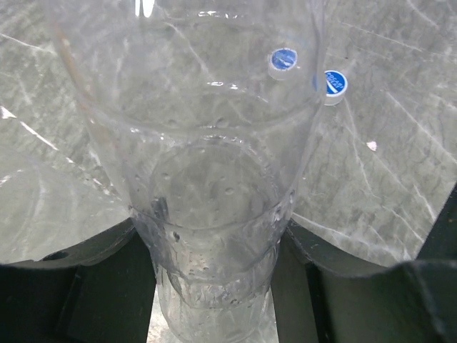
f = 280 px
Prompt: When the bottle @ (201, 93) is pulled away from the cap @ (337, 81), which side of the bottle @ (201, 93) goes first, right or left? Format: JSON
Response: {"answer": "left"}

Prompt: With x increasing rightward in the image, would sorting the list [the bottle @ (201, 93), the cap @ (337, 81)] by ascending x leave it unchanged? Format: JSON
Response: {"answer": "yes"}

